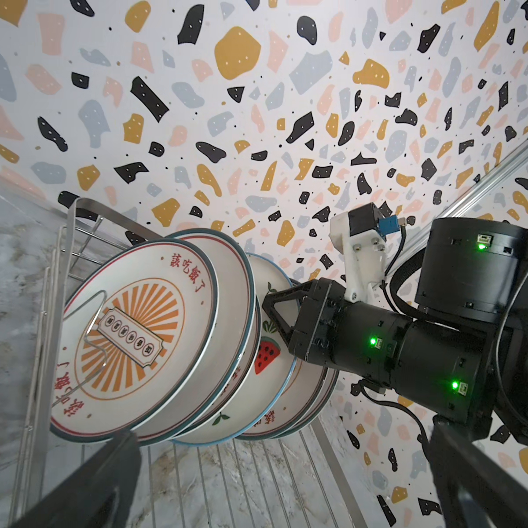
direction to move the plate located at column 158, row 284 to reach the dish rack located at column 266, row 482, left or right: right
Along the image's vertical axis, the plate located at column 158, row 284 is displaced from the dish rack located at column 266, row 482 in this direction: up.
